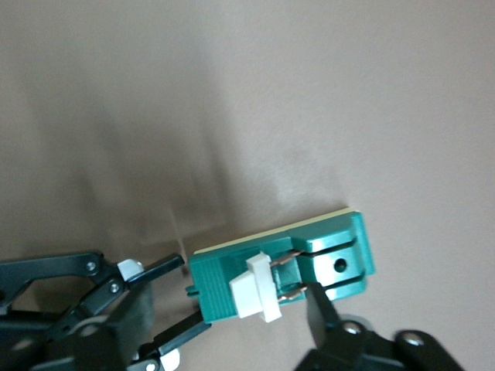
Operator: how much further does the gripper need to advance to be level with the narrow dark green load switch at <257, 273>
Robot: 0.3 inches
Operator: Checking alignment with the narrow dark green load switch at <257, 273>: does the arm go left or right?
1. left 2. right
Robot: 2
